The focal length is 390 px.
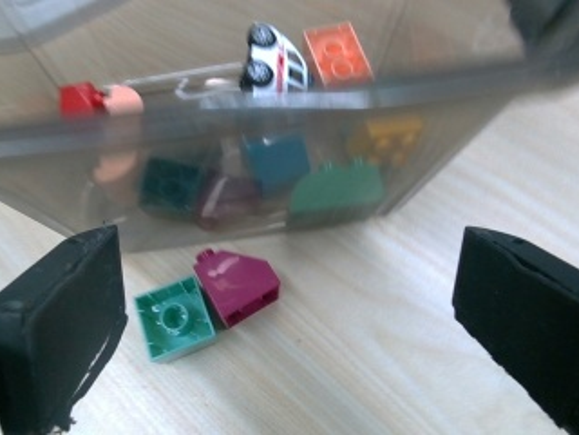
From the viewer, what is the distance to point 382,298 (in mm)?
214

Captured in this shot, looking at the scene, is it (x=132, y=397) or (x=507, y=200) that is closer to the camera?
(x=132, y=397)

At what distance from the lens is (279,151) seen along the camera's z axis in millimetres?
134

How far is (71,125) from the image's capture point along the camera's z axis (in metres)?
0.09

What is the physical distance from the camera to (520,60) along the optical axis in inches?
4.37

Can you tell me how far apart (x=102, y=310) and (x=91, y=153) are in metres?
0.04

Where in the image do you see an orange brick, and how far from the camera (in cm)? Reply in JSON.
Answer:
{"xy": [337, 53], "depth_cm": 25.0}

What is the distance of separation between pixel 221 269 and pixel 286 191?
49 mm

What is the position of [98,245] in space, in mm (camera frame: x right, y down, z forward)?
(-40, 6, 79)

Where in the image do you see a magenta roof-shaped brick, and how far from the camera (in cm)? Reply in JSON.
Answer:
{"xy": [237, 287], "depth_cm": 18.0}

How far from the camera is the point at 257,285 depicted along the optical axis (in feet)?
0.59

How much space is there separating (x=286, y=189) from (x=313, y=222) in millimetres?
56

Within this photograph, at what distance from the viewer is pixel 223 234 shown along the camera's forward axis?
21.4cm

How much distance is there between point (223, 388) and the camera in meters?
0.19

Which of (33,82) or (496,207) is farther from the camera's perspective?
(33,82)

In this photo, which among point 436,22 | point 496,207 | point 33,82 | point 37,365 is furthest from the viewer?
point 33,82

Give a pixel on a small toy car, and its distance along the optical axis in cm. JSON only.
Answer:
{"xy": [275, 57], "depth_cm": 22.1}

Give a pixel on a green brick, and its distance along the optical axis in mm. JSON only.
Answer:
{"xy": [174, 319], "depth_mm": 188}

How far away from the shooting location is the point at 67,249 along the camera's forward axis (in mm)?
77

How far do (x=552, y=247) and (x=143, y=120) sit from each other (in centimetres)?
23.1

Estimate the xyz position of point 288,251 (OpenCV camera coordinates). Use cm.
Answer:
(-0.1, 1.9, 22.2)
